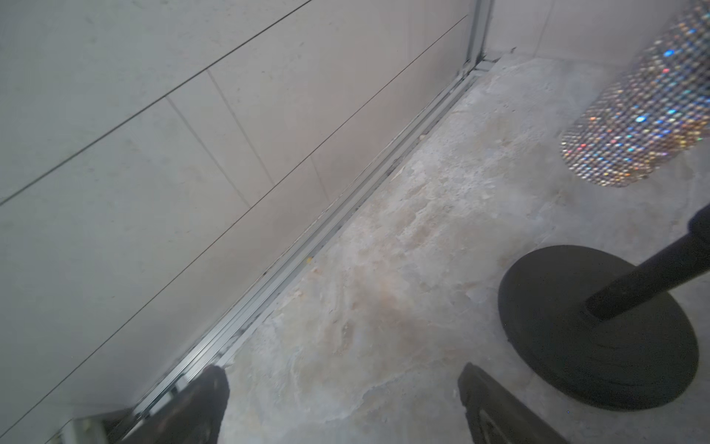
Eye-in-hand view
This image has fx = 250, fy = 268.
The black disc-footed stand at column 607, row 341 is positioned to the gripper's right.
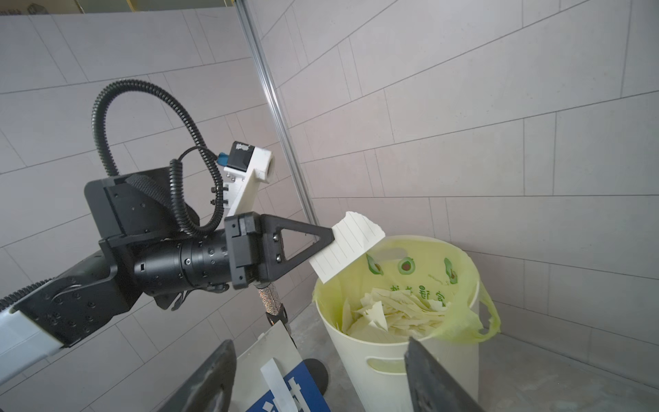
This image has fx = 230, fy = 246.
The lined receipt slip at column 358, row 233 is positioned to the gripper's right.
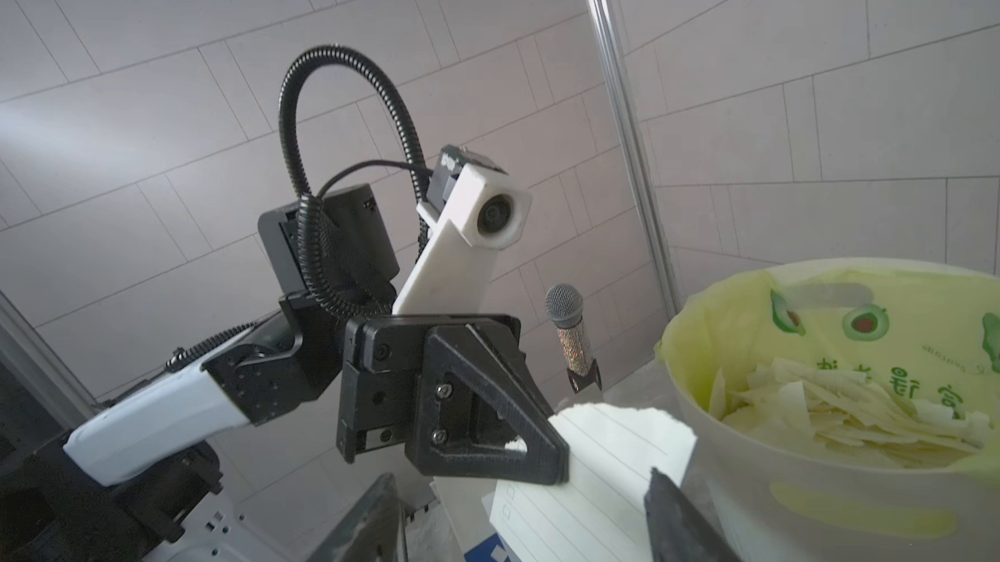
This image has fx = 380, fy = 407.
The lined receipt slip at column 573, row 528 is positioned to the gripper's right.
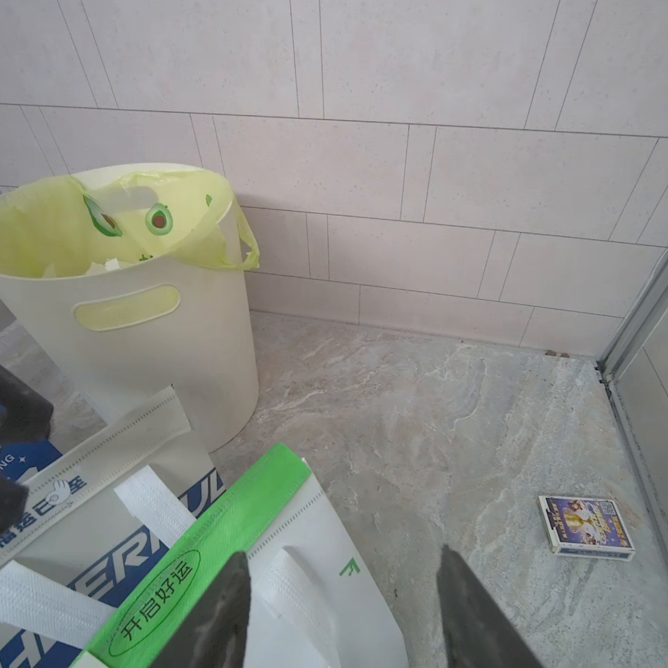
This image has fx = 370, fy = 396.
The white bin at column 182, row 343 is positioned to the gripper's left.
